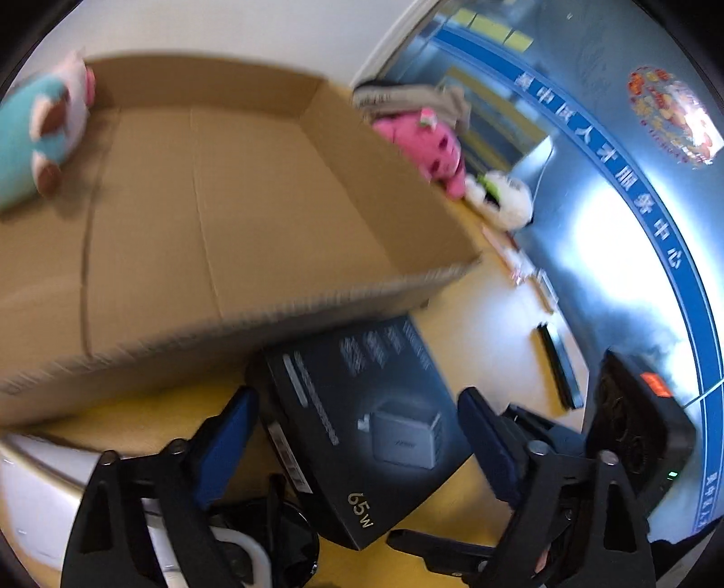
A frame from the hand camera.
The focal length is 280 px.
Comparing the point at [210, 385] and the white plush located at [497, 199], the smaller distance from the camera belongs to the point at [210, 385].
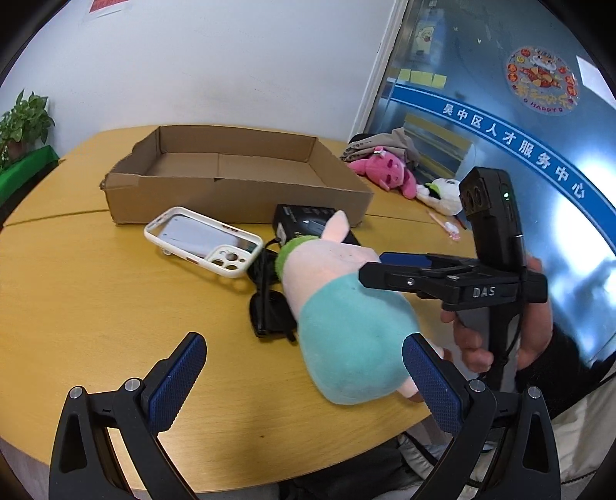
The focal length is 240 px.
Comparing the sunglasses located at [266, 308] and the point at [171, 194], the smaller distance from the camera belongs to the sunglasses located at [266, 308].
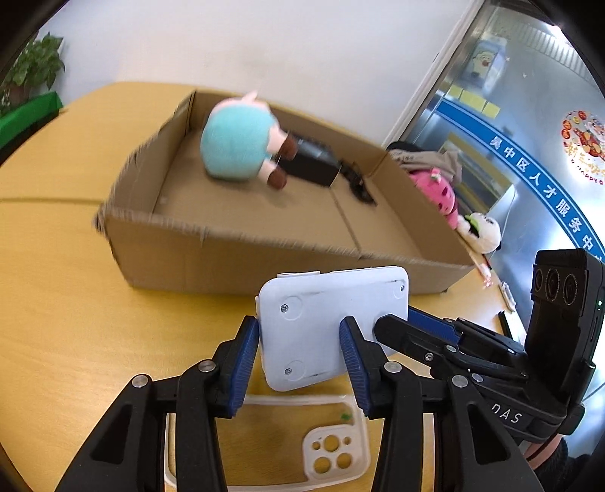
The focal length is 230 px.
Comparing the white plastic box located at [325, 321] and the point at [308, 172], the smaller distance from the camera belongs to the white plastic box located at [325, 321].
